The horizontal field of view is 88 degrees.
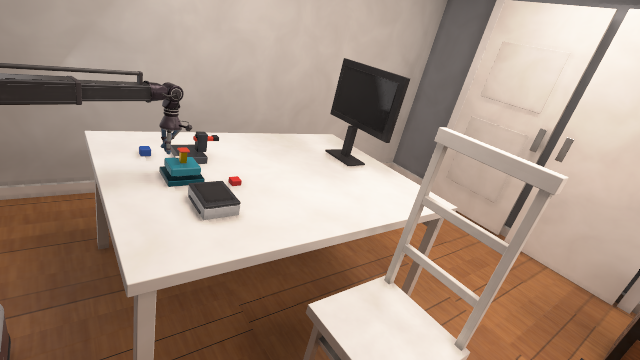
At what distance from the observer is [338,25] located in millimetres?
3197

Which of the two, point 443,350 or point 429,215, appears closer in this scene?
point 443,350

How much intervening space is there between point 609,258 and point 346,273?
224.4cm

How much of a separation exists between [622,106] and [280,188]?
9.261 feet

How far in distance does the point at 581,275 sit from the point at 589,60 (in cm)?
184.8

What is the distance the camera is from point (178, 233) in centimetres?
118.8

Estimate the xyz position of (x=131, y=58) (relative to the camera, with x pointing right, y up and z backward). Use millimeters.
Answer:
(-1323, 853, -2339)

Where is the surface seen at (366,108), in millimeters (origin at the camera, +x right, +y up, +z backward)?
(301, 463, -2156)

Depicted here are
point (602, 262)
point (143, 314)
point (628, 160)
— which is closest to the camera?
point (143, 314)

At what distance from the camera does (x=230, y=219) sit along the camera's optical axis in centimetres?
134.2

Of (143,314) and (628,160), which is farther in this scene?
(628,160)

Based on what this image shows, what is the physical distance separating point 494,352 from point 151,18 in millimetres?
3110

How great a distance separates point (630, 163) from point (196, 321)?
10.901ft

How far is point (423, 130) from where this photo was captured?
4290 mm

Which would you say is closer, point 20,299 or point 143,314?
point 143,314

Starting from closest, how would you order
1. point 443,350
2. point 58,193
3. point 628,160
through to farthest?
point 443,350 < point 58,193 < point 628,160

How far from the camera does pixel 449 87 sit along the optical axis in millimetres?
3968

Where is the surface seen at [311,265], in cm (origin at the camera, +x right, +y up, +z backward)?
(-6.0, -60.7, -236.8)

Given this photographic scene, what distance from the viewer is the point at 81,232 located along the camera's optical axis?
213.8 cm

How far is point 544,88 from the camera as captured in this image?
3070 millimetres

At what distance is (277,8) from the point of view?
278.1 centimetres

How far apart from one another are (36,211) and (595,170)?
4.25m

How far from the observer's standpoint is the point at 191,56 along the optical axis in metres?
2.56
